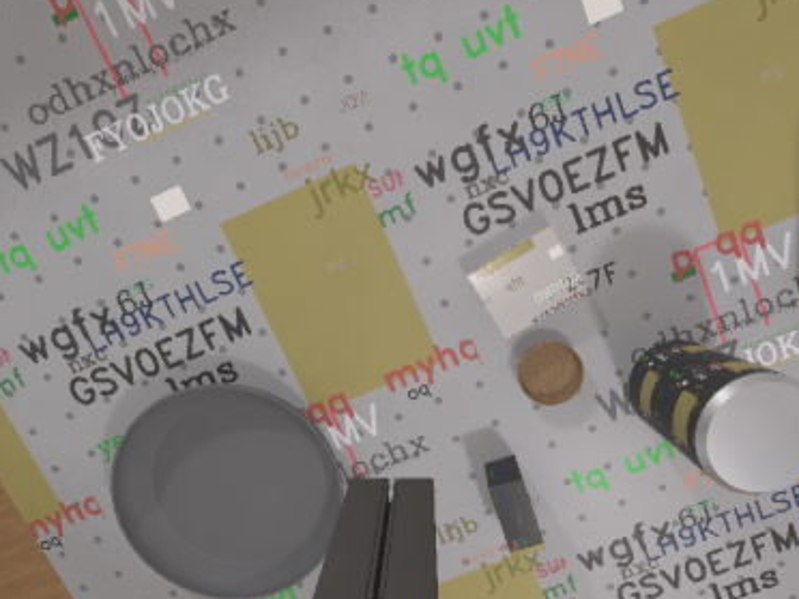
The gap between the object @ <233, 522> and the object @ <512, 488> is 11.2 centimetres.
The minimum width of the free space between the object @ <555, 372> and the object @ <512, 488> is 5.0 centimetres.
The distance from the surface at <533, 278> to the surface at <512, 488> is 15.6 centimetres.
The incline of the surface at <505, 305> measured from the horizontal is 0°.
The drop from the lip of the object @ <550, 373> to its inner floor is 0.9 centimetres.
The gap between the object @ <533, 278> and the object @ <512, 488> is 9.8 centimetres.
